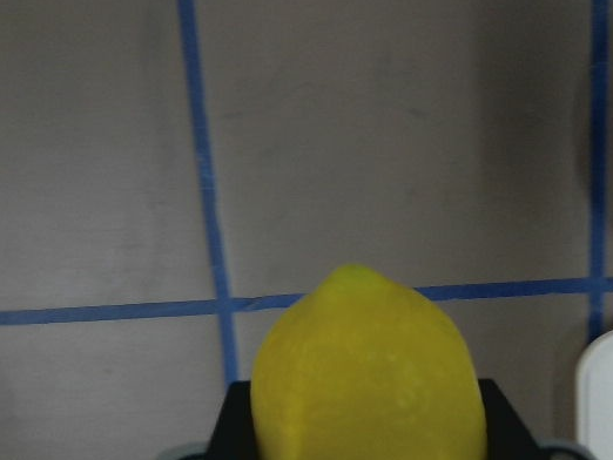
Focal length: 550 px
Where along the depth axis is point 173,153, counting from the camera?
333 mm
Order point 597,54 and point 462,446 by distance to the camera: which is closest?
point 462,446
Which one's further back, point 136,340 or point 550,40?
point 136,340
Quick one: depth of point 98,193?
340 mm
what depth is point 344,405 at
129 mm
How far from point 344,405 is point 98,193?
260 mm
